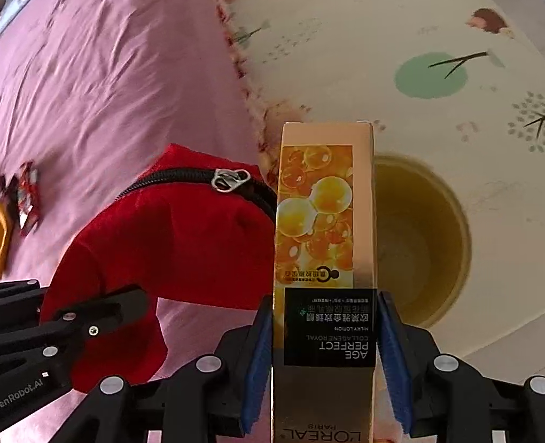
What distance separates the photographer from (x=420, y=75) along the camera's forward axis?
741 mm

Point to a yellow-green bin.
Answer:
[427,235]

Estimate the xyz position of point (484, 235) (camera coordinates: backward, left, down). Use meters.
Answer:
(-0.616, -0.466, 0.032)

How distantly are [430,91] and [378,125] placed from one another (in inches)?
6.84

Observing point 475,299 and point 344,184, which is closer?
point 344,184

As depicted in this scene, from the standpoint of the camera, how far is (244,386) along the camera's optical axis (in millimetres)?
74

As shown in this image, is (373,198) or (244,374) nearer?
(244,374)

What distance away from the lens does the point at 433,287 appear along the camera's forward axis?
0.592m

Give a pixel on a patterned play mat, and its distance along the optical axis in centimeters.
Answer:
[407,21], 78.9 centimeters

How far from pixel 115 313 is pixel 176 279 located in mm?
37

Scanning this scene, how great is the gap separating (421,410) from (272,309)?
60mm

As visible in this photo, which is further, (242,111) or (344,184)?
(242,111)

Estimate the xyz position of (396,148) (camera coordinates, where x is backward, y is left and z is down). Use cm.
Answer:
(-72.5, -29.0, -17.5)

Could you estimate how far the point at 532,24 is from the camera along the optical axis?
66.1 centimetres

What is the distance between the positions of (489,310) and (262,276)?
662 millimetres

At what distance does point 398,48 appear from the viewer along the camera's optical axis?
77.8 centimetres

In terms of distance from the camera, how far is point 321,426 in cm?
9.4

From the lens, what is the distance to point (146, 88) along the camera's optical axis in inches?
13.31

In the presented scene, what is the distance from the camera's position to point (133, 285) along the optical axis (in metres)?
0.144
